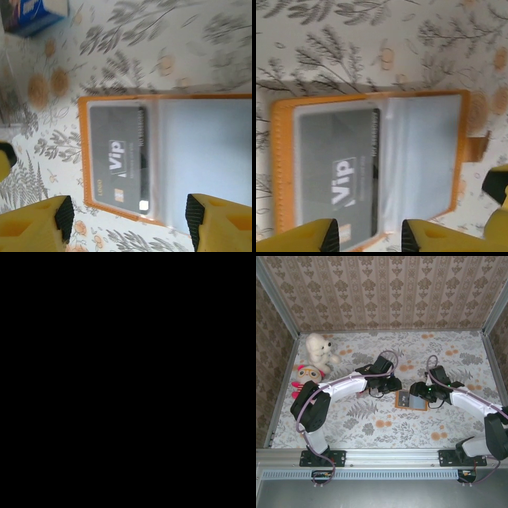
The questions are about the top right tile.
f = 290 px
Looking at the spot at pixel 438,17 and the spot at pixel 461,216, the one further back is the spot at pixel 461,216.
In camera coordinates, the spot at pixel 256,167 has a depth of 14.6 centimetres.
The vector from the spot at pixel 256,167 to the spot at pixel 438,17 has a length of 15.5 centimetres.
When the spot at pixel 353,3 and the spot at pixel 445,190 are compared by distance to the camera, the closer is the spot at pixel 353,3.
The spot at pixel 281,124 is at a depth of 14.1 centimetres.
